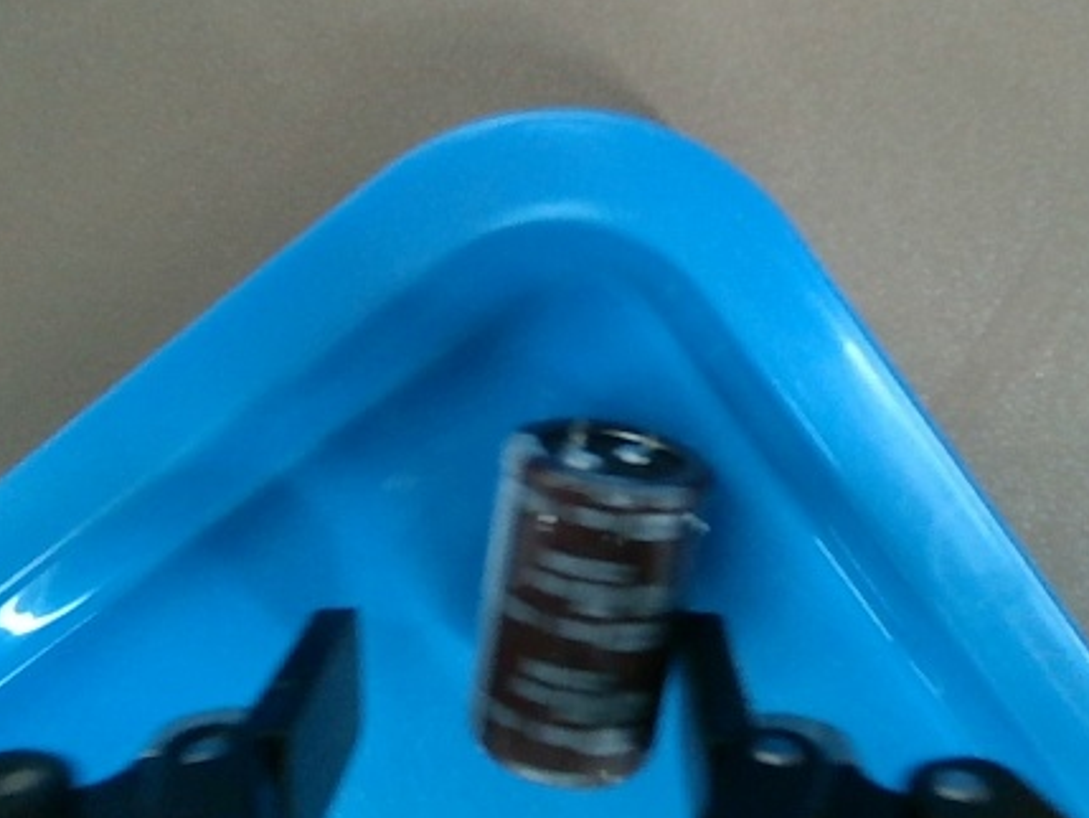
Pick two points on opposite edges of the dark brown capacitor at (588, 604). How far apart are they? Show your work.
Physical span ≈ 2.6 cm
Opposite edges: (485, 587), (671, 618)
Span in the image = √((671 − 485)² + (618 − 587)²) = 189 px
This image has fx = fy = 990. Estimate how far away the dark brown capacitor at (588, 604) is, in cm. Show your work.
Distance = focal length × physical span / span in the image = 990 × 2.6 / 189 = 13.6 cm
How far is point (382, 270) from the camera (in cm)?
12.5
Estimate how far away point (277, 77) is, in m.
0.15
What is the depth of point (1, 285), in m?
0.17
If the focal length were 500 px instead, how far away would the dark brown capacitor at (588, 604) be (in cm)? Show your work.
Distance = focal length × physical span / span in the image = 500 × 2.6 / 189 = 6.9 cm
